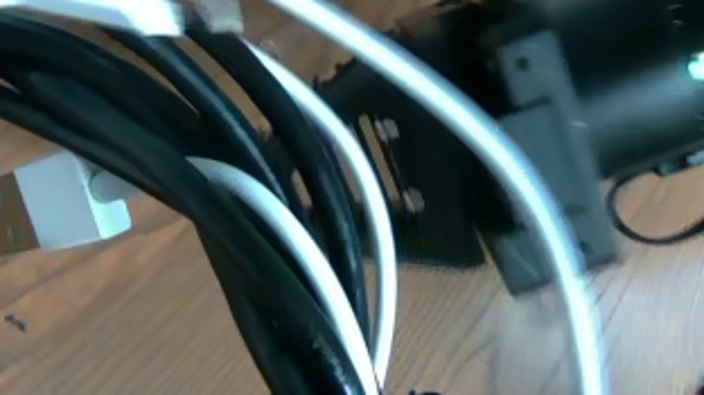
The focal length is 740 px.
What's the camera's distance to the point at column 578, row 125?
Roughly 15.9 centimetres.

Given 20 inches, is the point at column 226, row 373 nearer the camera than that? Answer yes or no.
Yes.

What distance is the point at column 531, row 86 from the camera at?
Roughly 15.5 centimetres.

